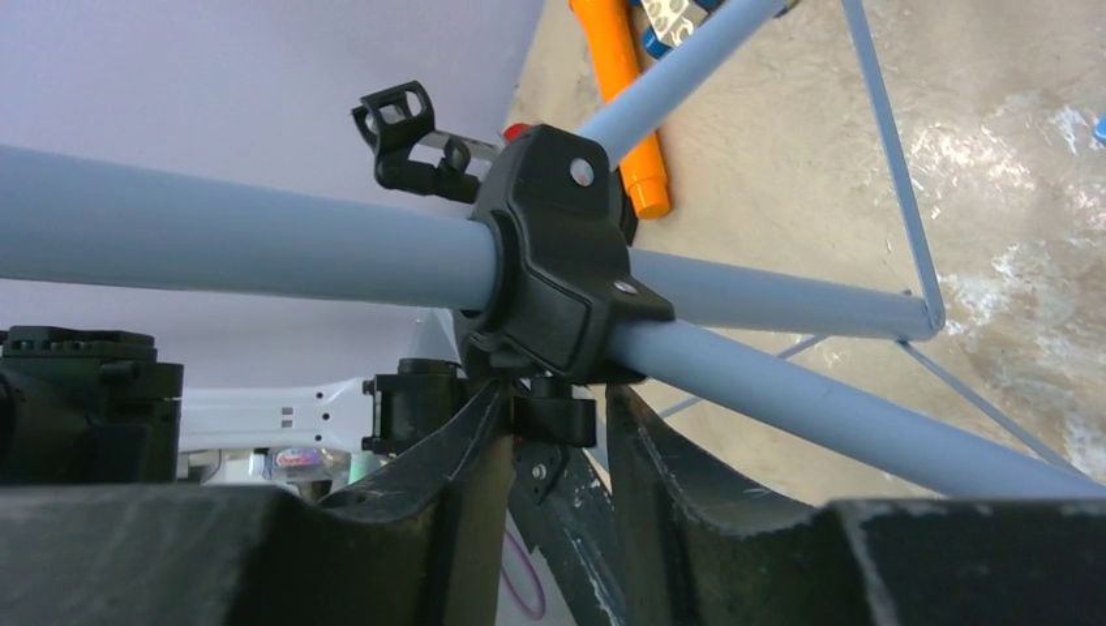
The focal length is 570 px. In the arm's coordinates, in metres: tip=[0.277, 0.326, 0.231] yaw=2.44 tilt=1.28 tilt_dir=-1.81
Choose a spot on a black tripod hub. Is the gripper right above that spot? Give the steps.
Black tripod hub: pixel (554, 248)
Spot straight below the gripper: (931, 431)
Offset right in the image ≈ 0.039 m, after correcting for the viewing angle (in raw pixels, the point is left of the landing spot)
Offset up in the image ≈ 0.032 m
Image right, in the arm's axes = (cos(yaw), sin(yaw)) = (cos(2.44), sin(2.44)) = (-0.764, 0.645)
Image up, in the arm's axes = (-sin(yaw), cos(yaw)) = (-0.645, -0.764)
Move = offset right * image right + offset up * image up = 0.039 * (-0.764, 0.645) + 0.032 * (-0.645, -0.764) = (-0.050, 0.001) m
Goal = tip + move = (0.277, 0.326) + (-0.050, 0.001) = (0.227, 0.327) m
Length of the move = sqrt((-0.050)^2 + 0.001^2) = 0.050 m
Lined up (within 0.02 m)? 0.050 >= 0.02, so no
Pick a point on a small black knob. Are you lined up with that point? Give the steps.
Small black knob: pixel (554, 415)
Spot straight below the gripper: (931, 431)
Offset right in the image ≈ 0.024 m, after correcting for the viewing angle (in raw pixels, the point is left of the landing spot)
Offset up in the image ≈ 0.001 m
Image right, in the arm's axes = (cos(yaw), sin(yaw)) = (cos(2.44), sin(2.44)) = (-0.764, 0.645)
Image up, in the arm's axes = (-sin(yaw), cos(yaw)) = (-0.645, -0.764)
Move = offset right * image right + offset up * image up = 0.024 * (-0.764, 0.645) + 0.001 * (-0.645, -0.764) = (-0.019, 0.015) m
Goal = tip + move = (0.277, 0.326) + (-0.019, 0.015) = (0.258, 0.341) m
Length of the move = sqrt((-0.019)^2 + 0.015^2) = 0.024 m
Lined up (within 0.02 m)? 0.024 >= 0.02, so no
